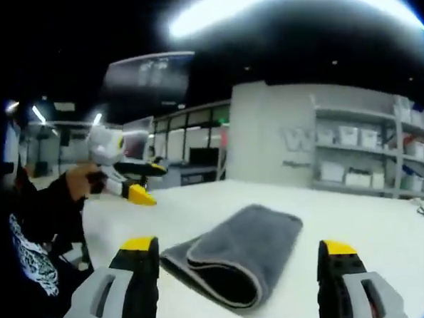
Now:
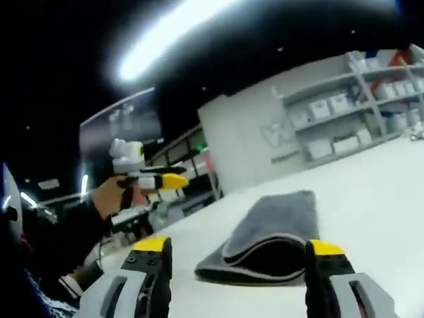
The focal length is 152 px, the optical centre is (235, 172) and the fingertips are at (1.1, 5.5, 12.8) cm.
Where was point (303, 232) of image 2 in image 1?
[266, 269]
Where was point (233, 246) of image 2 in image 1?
[198, 250]
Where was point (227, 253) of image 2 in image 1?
[190, 255]
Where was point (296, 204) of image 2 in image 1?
[279, 228]
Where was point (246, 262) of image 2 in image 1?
[204, 273]
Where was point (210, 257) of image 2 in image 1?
[178, 248]
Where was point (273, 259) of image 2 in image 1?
[228, 284]
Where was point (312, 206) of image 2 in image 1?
[292, 238]
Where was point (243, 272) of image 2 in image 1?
[199, 282]
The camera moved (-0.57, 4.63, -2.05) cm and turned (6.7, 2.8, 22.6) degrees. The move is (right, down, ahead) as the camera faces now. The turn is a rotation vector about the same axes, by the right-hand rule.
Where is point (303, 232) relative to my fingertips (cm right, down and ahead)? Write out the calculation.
Match in image 1: (266, 269)
Lens distortion: too large to triangulate
Depth by eye ≈ 18.9 cm
Right of the camera ≈ 9.8 cm
Down from the camera ≈ 8.5 cm
From the fingertips = (right, down, depth) − fingertips = (9.8, 8.5, 18.9) − (1.1, 5.5, 12.8) = (8.7, 3.0, 6.1) cm
Between the fingers? no
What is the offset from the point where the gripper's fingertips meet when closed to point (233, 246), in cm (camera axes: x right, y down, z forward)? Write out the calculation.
Match in image 1: (198, 250)
Lens distortion: too large to triangulate
Depth by eye ≈ 23.0 cm
Right of the camera ≈ -0.3 cm
Down from the camera ≈ 12.2 cm
From the fingertips = (right, down, depth) − fingertips = (-0.3, 12.2, 23.0) − (1.1, 5.5, 12.8) = (-1.4, 6.7, 10.2) cm
Between the fingers? no
